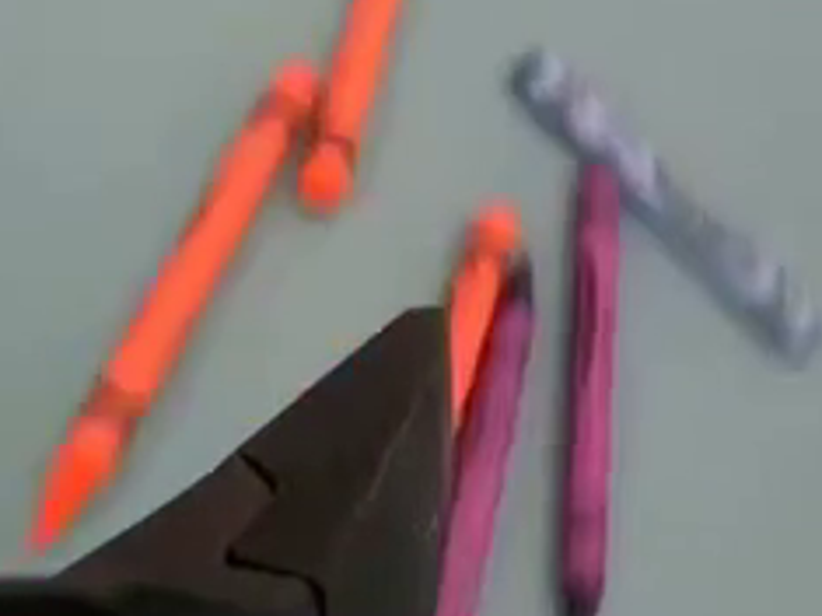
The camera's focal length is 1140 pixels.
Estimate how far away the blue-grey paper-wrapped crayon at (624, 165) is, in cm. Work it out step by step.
Physical span: about 8.6 cm
Edges: (519, 66), (818, 346)
Apparent span = sqrt((818 - 519)^2 + (346 - 66)^2) = 410 px
Distance from the camera = focal length * physical span / apparent span = 1140 * 8.6 / 410 = 23.9 cm
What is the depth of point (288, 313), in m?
0.20
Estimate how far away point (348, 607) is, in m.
0.07
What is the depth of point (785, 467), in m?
0.22
